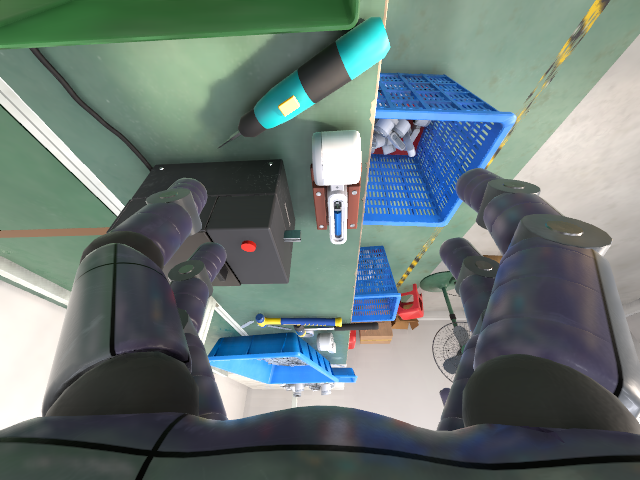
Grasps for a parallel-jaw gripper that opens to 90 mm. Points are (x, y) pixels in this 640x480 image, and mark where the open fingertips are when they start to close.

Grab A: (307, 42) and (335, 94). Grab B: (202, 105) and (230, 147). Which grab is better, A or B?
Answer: A

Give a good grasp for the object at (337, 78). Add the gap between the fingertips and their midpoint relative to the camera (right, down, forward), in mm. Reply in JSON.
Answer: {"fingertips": [[271, 70], [301, 117]], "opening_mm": 54, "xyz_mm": [-34, -155, 262]}

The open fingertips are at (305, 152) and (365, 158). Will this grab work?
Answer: Yes

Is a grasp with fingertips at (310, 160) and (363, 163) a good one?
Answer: Yes

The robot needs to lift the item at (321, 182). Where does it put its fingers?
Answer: [[305, 156], [368, 153]]

